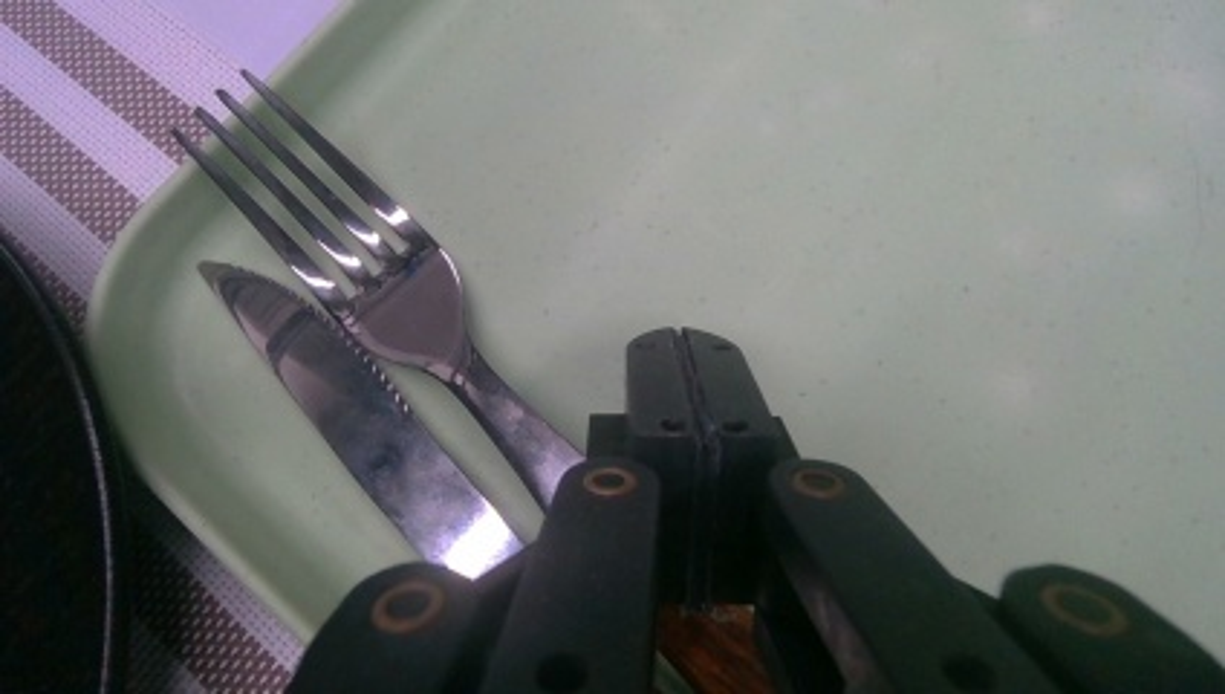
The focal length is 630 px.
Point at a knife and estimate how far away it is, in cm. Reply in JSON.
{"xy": [452, 527], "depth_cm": 10.9}
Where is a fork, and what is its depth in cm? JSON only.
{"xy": [397, 310], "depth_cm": 12.0}
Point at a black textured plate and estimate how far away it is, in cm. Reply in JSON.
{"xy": [62, 519], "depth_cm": 9.9}
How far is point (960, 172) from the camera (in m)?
0.121
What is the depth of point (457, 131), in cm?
13.0
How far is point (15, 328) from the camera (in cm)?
10.6
